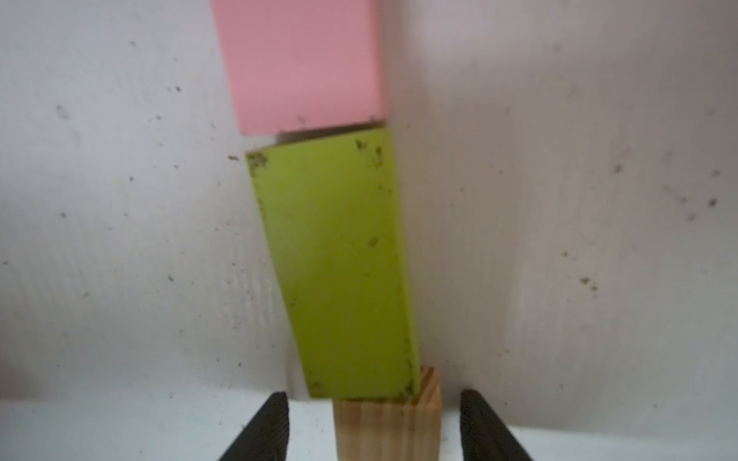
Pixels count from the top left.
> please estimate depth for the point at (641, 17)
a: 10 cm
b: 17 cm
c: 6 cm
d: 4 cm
c: 6 cm
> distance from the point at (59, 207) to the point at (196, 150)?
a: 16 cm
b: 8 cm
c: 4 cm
c: 4 cm
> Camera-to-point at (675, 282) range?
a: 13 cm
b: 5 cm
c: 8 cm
c: 8 cm
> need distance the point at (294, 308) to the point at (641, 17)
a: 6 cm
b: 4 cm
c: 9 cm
c: 9 cm
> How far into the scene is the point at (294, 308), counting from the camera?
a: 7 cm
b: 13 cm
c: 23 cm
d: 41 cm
a: 7 cm
